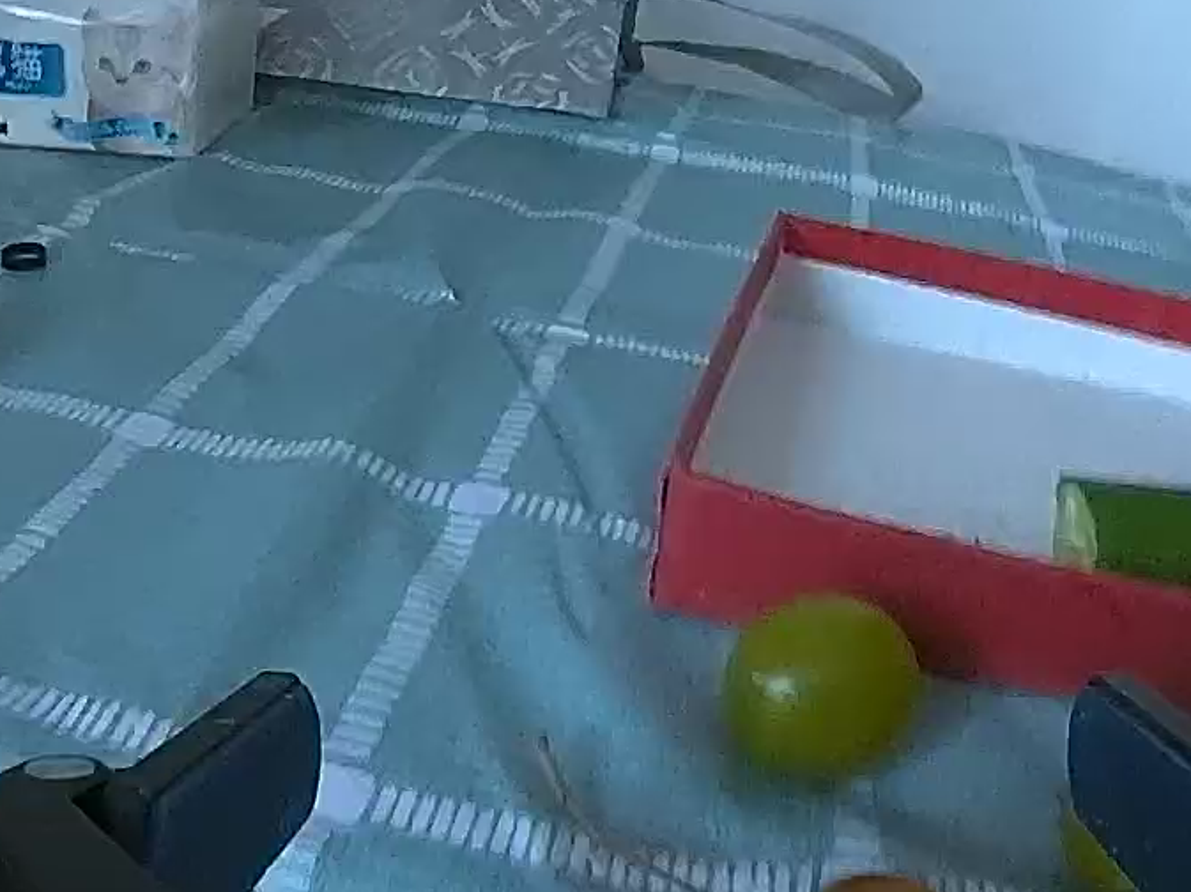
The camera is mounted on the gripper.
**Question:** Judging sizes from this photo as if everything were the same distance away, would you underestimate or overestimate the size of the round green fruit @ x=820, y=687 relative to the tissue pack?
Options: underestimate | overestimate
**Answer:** overestimate

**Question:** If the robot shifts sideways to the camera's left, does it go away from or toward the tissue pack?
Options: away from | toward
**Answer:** toward

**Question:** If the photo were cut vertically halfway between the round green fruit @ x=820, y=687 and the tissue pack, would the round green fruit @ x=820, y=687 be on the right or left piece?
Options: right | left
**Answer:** right

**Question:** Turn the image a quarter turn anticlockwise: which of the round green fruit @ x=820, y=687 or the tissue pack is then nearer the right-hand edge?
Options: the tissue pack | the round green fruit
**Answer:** the round green fruit

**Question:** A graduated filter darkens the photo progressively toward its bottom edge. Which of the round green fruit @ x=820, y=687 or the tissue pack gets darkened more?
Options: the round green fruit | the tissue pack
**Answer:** the round green fruit

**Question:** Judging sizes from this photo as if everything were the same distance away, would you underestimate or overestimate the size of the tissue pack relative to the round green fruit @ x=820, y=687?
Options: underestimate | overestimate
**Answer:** underestimate

